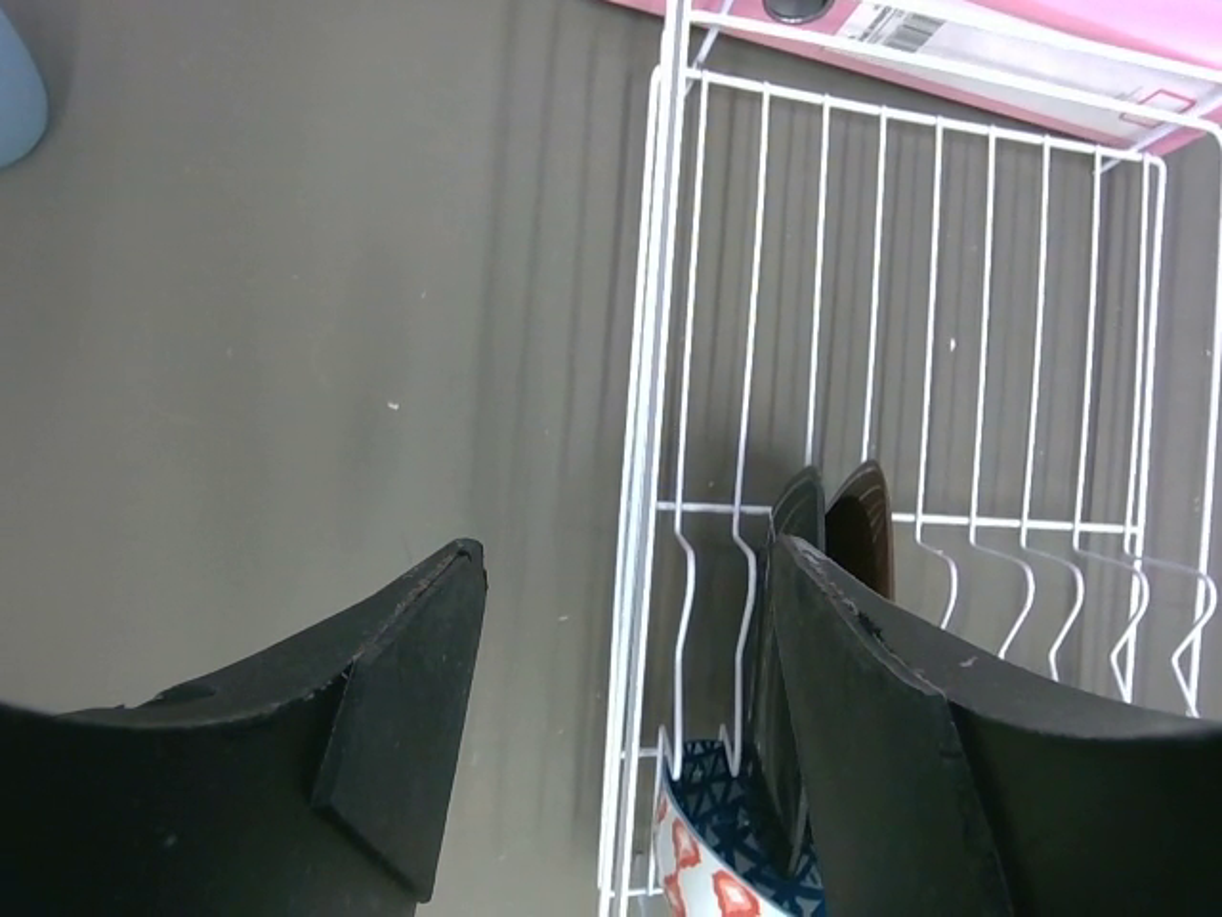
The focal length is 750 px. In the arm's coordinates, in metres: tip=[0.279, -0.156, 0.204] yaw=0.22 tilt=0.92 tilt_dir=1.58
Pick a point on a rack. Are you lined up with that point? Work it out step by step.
Rack: at (913, 291)
Where the gripper would land if lowered vertically: (518, 513)
Offset right in the picture ~ 0.195 m
Offset up in the picture ~ 0.109 m
Picture right, in the arm's axes = (cos(yaw), sin(yaw)) = (cos(0.22), sin(0.22)) = (0.976, 0.218)
Picture up, in the arm's axes = (-sin(yaw), cos(yaw)) = (-0.218, 0.976)
Move = offset right * picture right + offset up * picture up = 0.195 * (0.976, 0.218) + 0.109 * (-0.218, 0.976) = (0.167, 0.149) m
Goal = tip + move = (0.279, -0.156) + (0.167, 0.149) = (0.446, -0.007) m
Distance to move = sqrt(0.167**2 + 0.149**2) = 0.224 m
Lined up (within 0.02 m)? 0.224 >= 0.02, so no
